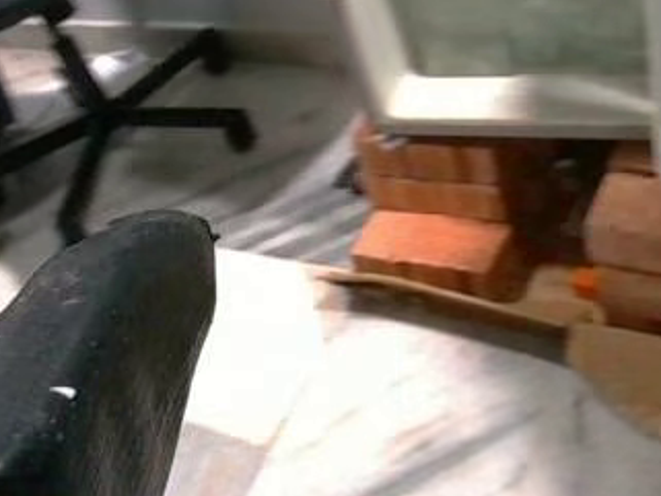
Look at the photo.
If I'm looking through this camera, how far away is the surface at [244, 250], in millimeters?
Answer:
1327 mm
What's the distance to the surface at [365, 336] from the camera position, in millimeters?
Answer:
1122 mm
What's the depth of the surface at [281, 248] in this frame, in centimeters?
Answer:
130.2 cm
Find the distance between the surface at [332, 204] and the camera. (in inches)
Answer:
52.5 in
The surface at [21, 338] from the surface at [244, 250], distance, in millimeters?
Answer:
1261 mm
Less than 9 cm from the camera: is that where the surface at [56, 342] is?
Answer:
Yes
